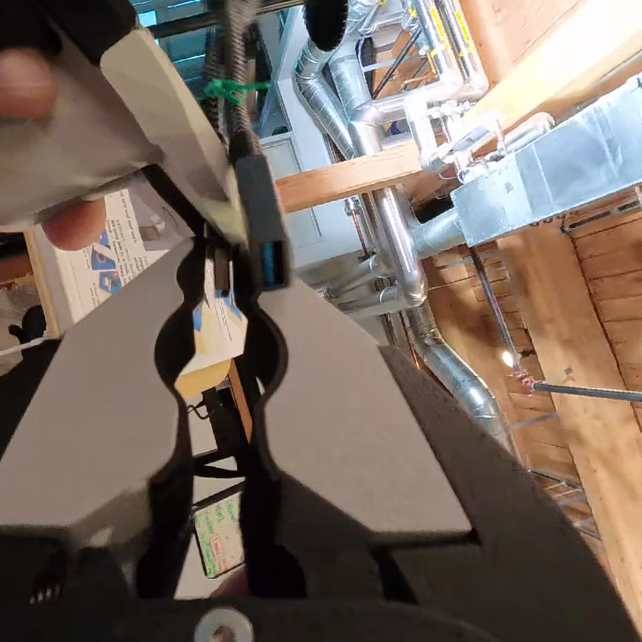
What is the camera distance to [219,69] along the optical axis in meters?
0.14

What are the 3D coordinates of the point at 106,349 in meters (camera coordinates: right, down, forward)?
(-0.040, 0.005, 0.087)

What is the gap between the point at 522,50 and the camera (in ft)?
10.76

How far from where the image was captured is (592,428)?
10.970 ft

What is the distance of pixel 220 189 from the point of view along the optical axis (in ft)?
0.40

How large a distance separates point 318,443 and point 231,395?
5.771ft

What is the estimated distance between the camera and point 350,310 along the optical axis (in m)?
4.44

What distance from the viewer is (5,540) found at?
0.06 metres

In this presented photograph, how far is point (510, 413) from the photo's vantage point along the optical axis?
15.150 ft

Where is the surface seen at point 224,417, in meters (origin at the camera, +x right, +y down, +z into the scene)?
(-0.351, 0.327, 1.719)

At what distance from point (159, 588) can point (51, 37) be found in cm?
34.1

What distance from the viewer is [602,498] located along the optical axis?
3.33 m

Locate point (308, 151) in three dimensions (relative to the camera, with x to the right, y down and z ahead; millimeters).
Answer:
(-160, -1483, 4361)

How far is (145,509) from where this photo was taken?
6.6cm
